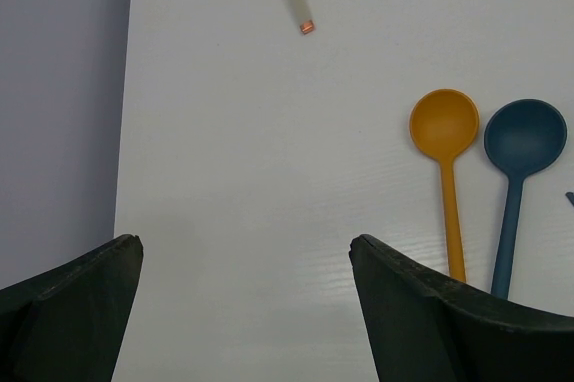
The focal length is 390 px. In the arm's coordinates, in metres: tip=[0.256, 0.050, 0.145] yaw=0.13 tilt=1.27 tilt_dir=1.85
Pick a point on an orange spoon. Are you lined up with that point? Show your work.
Orange spoon: pixel (443, 123)
Going straight down, the gripper lands at: (339, 281)
Gap right in the image: about 0.080 m
Gap up in the image: about 0.095 m
Image right, in the arm's axes = (cos(yaw), sin(yaw)) = (cos(0.13), sin(0.13)) = (0.992, 0.130)
Image up, in the arm's axes = (-sin(yaw), cos(yaw)) = (-0.130, 0.992)
Move = gap right * image right + gap up * image up = 0.080 * (0.992, 0.130) + 0.095 * (-0.130, 0.992) = (0.067, 0.105) m
New position = tip + move = (0.256, 0.050) + (0.067, 0.105) = (0.323, 0.155) m
Distance to move = sqrt(0.067^2 + 0.105^2) = 0.125 m
Lined up (within 0.02 m)? 0.125 >= 0.02, so no
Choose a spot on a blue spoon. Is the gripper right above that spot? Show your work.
Blue spoon: pixel (526, 135)
Going straight down, the gripper lands at: (339, 281)
Gap right in the image: about 0.123 m
Gap up in the image: about 0.077 m
Image right, in the arm's axes = (cos(yaw), sin(yaw)) = (cos(0.13), sin(0.13)) = (0.992, 0.130)
Image up, in the arm's axes = (-sin(yaw), cos(yaw)) = (-0.130, 0.992)
Move = gap right * image right + gap up * image up = 0.123 * (0.992, 0.130) + 0.077 * (-0.130, 0.992) = (0.112, 0.092) m
New position = tip + move = (0.256, 0.050) + (0.112, 0.092) = (0.368, 0.142) m
Distance to move = sqrt(0.112^2 + 0.092^2) = 0.145 m
Lined up (within 0.02 m)? 0.145 >= 0.02, so no
